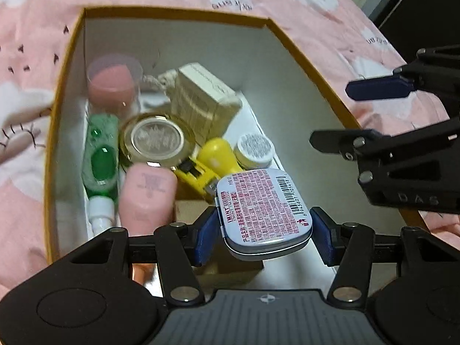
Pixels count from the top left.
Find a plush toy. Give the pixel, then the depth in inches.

no plush toy in this image

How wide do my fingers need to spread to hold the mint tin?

around 1.7 inches

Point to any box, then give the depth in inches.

<177, 13>, 9.8 inches

